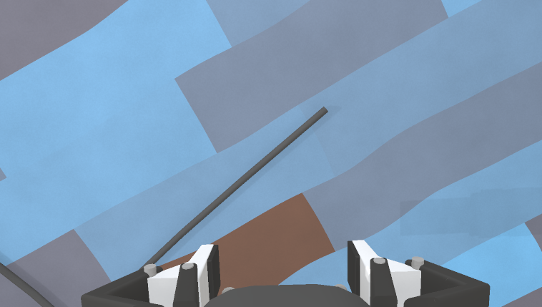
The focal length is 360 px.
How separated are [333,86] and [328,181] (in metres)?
0.056

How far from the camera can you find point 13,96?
20.2 cm

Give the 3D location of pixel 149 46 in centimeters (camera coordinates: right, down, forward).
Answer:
(-6.8, -6.0, 20.0)

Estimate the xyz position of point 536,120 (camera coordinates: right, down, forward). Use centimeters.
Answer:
(16.2, -2.0, 21.5)

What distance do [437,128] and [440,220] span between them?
5.8 cm

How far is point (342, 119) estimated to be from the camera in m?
0.211

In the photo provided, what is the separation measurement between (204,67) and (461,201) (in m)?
0.177

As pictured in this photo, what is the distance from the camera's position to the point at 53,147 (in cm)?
20.7

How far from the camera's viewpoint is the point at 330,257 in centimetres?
22.4

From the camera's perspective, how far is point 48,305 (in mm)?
219

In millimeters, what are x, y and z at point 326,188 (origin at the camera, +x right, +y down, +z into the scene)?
(34, 21, 217)

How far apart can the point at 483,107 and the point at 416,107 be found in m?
0.041

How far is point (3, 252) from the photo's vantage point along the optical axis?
0.709ft

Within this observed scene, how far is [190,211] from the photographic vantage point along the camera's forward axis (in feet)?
0.709

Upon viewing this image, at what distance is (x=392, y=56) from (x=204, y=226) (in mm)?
151

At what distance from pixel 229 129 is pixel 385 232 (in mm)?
116

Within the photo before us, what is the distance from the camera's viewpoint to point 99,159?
0.209 metres

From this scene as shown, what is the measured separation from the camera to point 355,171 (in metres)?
0.216
